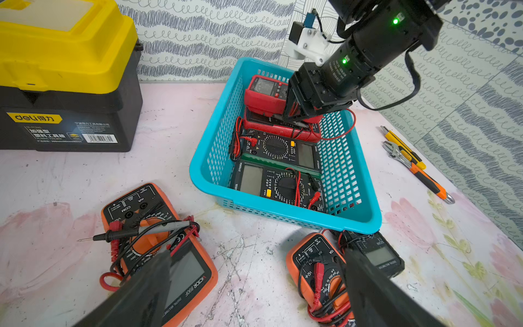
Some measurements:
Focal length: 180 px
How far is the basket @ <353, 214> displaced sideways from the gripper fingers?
Just about 0.145 meters right.
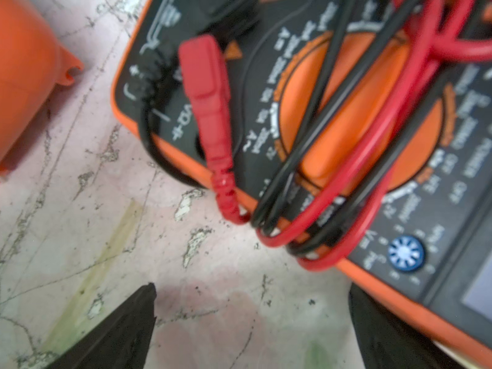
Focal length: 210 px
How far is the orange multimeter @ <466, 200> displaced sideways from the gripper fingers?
Just about 0.054 meters right.
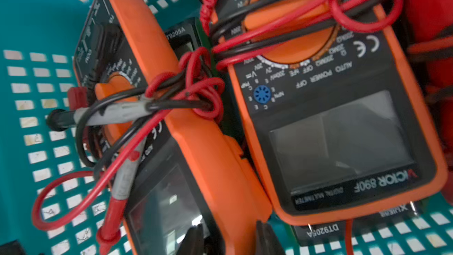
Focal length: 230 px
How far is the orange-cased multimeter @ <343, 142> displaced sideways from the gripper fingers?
Just about 0.054 meters right.
